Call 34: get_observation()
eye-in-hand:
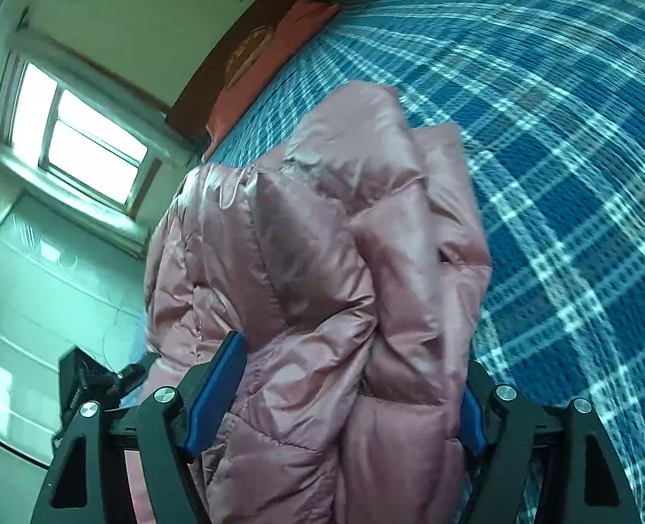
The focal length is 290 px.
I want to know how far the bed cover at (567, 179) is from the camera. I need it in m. 0.088
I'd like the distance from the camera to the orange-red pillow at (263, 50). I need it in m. 1.097
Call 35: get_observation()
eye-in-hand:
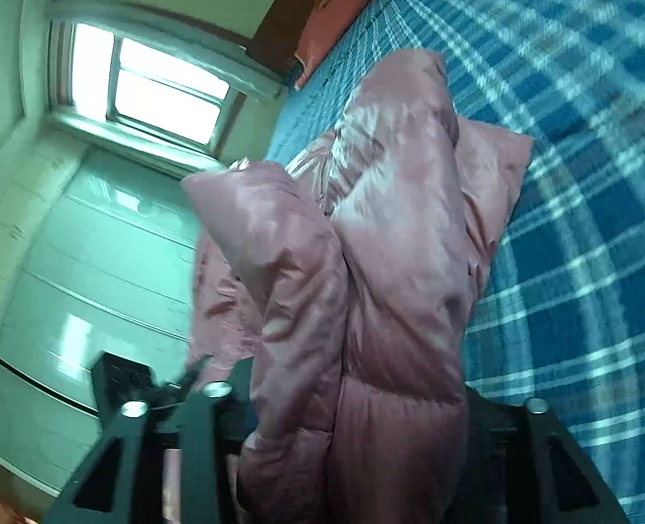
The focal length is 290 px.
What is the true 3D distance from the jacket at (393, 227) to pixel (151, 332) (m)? 2.184
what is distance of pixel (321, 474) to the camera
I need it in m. 0.077
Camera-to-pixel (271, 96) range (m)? 1.471
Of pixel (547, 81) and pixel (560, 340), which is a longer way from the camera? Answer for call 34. pixel (547, 81)
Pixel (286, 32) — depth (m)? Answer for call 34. 1.043
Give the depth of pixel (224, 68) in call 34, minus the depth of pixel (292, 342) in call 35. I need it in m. 1.309
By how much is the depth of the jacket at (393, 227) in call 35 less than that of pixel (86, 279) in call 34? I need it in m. 1.772
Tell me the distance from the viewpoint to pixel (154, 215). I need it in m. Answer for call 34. 2.100
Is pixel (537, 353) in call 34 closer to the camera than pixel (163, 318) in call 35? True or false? true
